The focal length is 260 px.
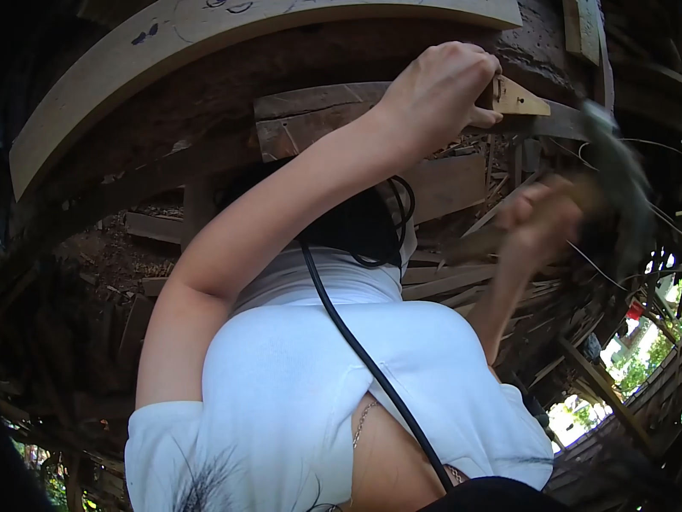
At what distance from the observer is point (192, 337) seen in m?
0.170

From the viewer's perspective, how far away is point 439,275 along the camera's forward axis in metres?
1.237

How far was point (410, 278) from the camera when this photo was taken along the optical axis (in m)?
1.258

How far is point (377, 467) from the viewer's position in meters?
0.115

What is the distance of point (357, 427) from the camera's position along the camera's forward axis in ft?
0.442

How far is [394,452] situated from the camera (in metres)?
0.125

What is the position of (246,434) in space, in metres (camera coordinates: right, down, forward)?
(-0.051, 0.090, 0.104)

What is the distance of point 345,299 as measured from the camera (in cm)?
25.4

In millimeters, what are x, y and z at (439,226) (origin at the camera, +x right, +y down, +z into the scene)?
(446, -137, 1121)

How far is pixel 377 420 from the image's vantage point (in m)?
0.142

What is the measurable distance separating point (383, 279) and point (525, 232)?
17.8cm

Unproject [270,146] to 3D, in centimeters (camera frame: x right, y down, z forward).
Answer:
(-5.2, -7.8, 17.1)

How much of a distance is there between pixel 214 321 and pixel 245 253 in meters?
0.062

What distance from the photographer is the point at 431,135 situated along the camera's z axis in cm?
14.9
